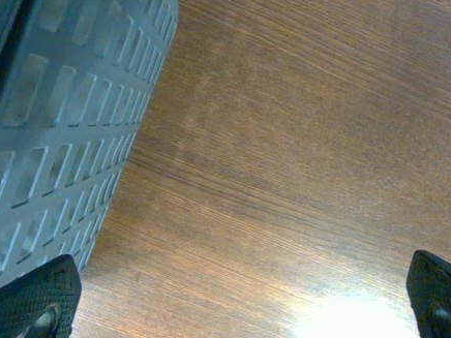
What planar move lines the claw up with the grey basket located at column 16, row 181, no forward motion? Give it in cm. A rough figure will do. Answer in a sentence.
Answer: Aiming the tool tip at the grey basket without moving forward requires 9 cm to the left and 0 cm up.
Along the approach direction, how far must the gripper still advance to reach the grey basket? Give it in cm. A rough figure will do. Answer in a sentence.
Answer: The gripper's remaining advance to be level with the grey basket is 4 cm.
